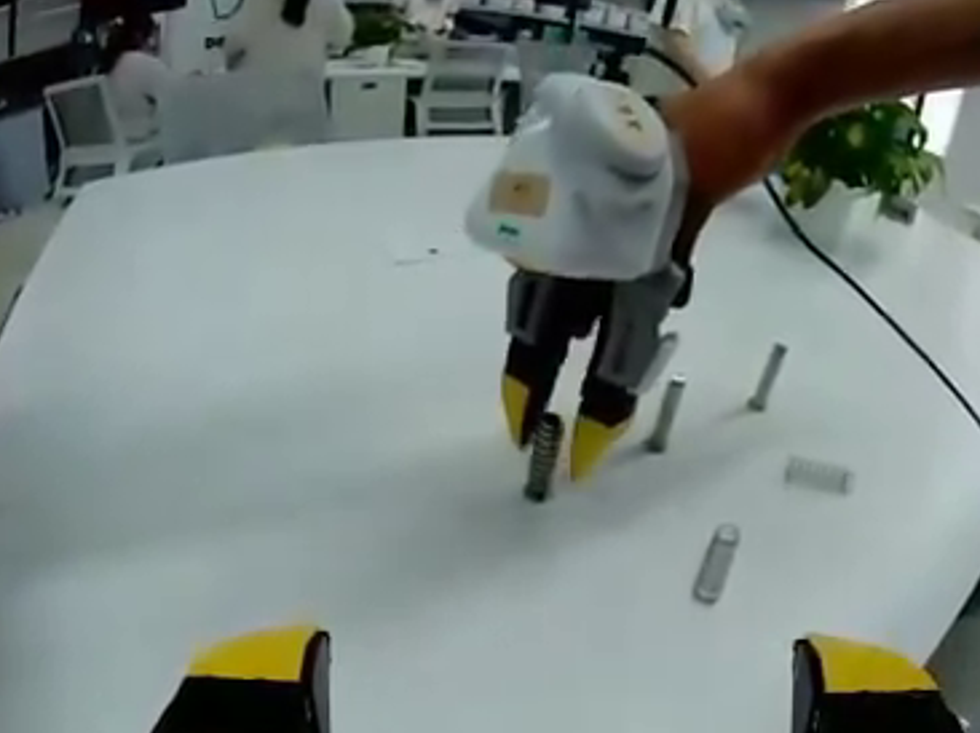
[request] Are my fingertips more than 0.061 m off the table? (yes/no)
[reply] Yes.
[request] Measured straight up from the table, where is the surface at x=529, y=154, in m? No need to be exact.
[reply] 0.20
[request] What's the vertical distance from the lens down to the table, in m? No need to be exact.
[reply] 0.24
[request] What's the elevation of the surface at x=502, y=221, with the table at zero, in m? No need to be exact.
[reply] 0.18
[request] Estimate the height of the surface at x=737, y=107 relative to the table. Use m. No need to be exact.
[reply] 0.23
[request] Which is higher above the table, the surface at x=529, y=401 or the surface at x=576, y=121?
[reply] surface at x=576, y=121
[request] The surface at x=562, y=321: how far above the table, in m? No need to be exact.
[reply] 0.11
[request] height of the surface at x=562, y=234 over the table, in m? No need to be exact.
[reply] 0.18
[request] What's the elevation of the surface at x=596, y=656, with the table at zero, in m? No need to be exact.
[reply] 0.00
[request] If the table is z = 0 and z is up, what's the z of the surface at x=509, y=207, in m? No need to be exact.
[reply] 0.18
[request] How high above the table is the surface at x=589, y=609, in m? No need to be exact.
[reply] 0.00
